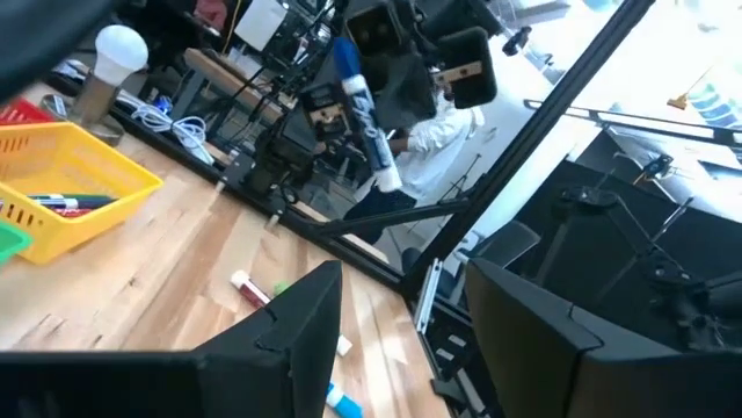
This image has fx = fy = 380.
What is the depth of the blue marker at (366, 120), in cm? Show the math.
Actual span ≈ 11.7 cm
Endpoints: (338, 37), (391, 191)
Apparent span = √((391 - 338)² + (191 - 37)²) = 163 px
Depth = focal length × actual span / apparent span = 380 × 11.7 / 163 = 27.3 cm
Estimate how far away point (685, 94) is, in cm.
243.6
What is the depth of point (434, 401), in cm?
51.5
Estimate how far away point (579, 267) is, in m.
2.354
